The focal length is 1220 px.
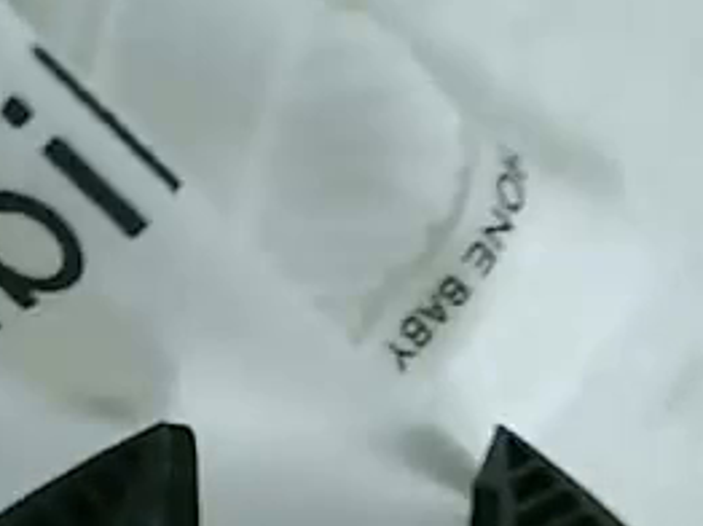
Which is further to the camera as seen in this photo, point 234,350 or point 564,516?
point 234,350

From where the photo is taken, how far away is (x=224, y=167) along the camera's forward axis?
142 millimetres

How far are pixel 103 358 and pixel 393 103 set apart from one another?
0.047m

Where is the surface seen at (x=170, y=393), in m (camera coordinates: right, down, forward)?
(-0.023, 0.016, 0.152)

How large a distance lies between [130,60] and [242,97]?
0.044ft

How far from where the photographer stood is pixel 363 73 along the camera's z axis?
5.50 inches

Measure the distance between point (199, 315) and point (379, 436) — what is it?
0.094 ft

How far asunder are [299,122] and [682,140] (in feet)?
0.145

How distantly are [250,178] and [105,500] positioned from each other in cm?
4.4

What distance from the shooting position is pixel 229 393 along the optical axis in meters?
0.152

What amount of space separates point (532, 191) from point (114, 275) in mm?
51

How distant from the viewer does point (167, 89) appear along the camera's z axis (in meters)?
0.138

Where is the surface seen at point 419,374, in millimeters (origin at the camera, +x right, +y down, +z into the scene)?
(9, 14, 154)

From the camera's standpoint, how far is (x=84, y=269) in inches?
5.70

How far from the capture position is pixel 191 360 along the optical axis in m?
0.150

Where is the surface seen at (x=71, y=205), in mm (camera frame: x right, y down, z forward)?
(-33, -7, 142)

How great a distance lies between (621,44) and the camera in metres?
0.141

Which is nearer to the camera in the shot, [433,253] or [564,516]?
[564,516]

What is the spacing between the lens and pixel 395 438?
15.7 centimetres

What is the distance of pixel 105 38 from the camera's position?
0.444ft
